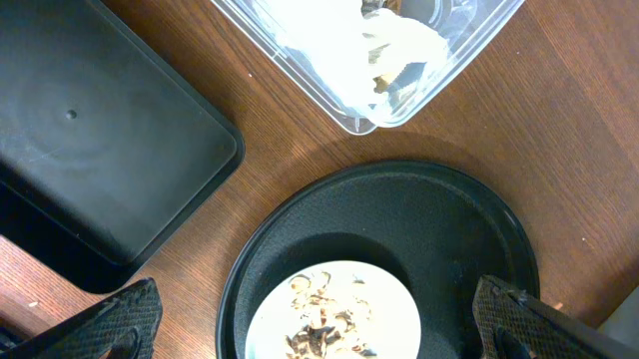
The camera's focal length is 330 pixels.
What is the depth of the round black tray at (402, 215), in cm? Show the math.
Real span ≈ 33.3 cm
Edges: (237, 260), (534, 258)
Span in the image = sqrt((534 - 237)^2 + (260 - 258)^2) = 297 px
Depth = focal length * real span / span in the image = 330 * 33.3 / 297 = 37.0 cm
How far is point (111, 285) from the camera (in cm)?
29.0
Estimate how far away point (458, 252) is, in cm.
36.8
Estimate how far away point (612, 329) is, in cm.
42.1
